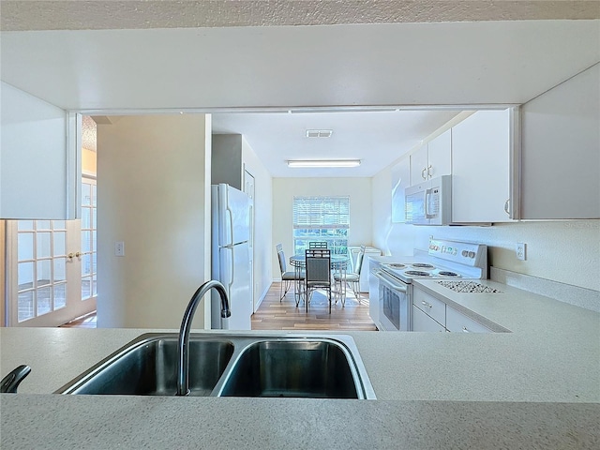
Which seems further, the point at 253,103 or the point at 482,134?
the point at 482,134

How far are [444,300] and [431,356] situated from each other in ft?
3.02

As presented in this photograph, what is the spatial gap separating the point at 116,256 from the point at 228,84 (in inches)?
79.7

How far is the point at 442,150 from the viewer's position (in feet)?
7.95

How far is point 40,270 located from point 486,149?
4.83m

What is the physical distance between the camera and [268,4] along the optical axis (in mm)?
434

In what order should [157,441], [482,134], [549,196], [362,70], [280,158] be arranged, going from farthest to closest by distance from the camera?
[280,158] → [482,134] → [549,196] → [362,70] → [157,441]

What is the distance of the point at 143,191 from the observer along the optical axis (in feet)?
7.50

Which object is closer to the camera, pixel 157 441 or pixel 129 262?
pixel 157 441

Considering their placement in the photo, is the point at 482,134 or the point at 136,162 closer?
the point at 482,134

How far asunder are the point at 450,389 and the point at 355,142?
327 cm

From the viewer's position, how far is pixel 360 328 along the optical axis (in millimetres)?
3592

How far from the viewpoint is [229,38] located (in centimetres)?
69

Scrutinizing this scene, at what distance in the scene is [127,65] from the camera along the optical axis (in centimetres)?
80

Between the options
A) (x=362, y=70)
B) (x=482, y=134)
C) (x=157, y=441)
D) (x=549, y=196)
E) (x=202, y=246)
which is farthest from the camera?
(x=202, y=246)

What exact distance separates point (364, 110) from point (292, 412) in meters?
1.02

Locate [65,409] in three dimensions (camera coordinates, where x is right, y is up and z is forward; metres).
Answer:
(-0.36, -0.28, 0.43)

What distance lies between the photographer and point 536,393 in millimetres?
698

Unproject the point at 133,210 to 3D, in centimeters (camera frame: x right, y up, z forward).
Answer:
(-138, 12, 229)

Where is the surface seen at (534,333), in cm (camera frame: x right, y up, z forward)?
(94, -43, 111)

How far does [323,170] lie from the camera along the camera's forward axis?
5.56m

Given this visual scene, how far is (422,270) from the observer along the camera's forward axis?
258 centimetres

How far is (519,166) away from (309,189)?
17.7 feet
